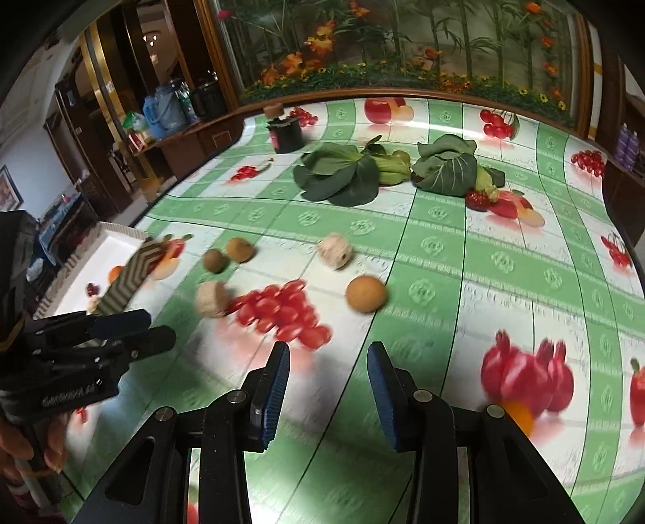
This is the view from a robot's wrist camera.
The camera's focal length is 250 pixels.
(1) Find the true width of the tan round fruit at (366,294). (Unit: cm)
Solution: 2.7 cm
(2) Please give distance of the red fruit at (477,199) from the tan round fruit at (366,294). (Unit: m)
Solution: 0.175 m
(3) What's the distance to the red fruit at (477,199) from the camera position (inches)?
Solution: 8.4 in
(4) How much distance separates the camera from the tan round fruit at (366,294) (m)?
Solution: 0.158 m
